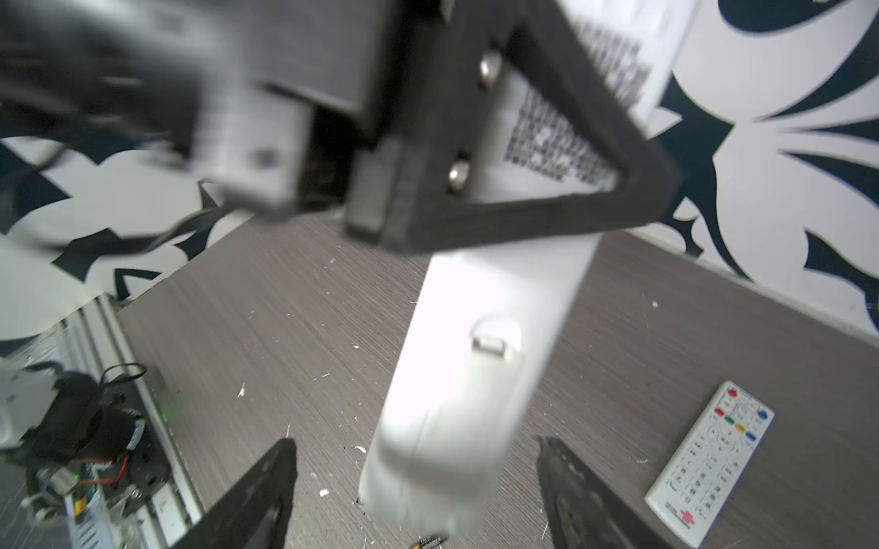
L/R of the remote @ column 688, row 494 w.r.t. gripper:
right
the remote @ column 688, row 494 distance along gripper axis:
5in
